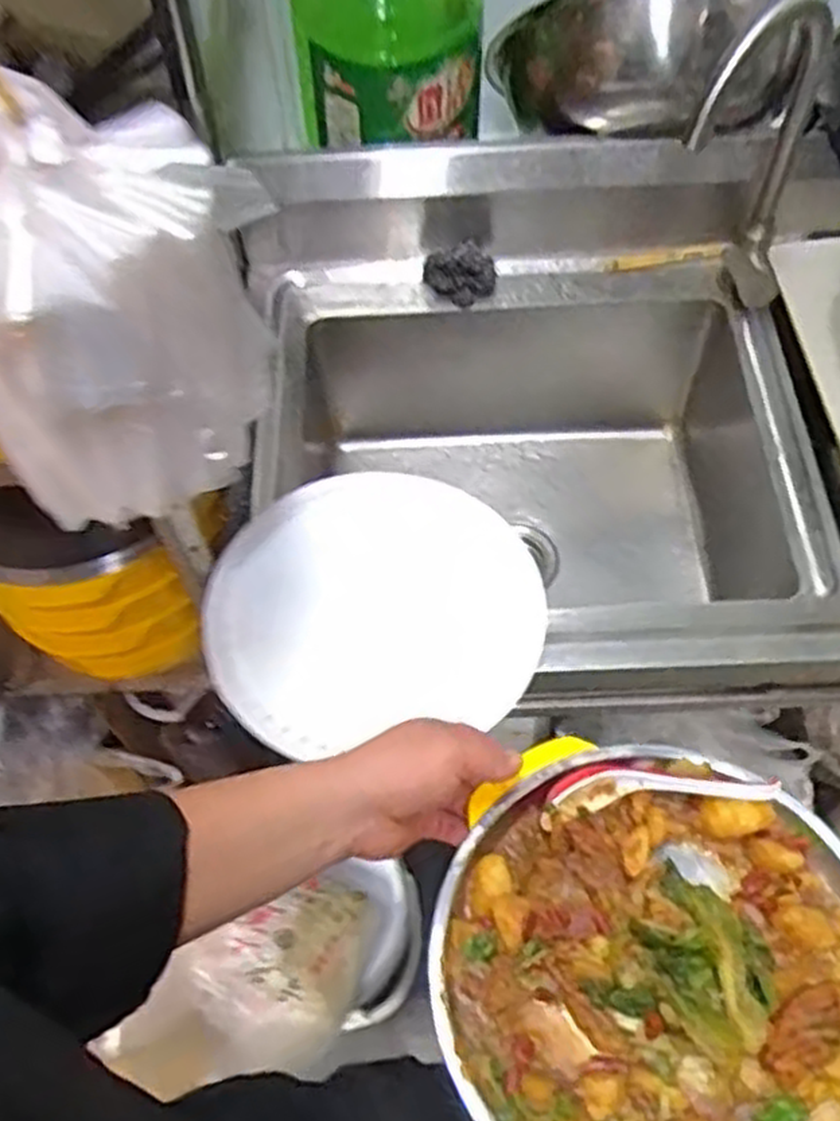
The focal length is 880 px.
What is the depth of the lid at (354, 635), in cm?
86.3
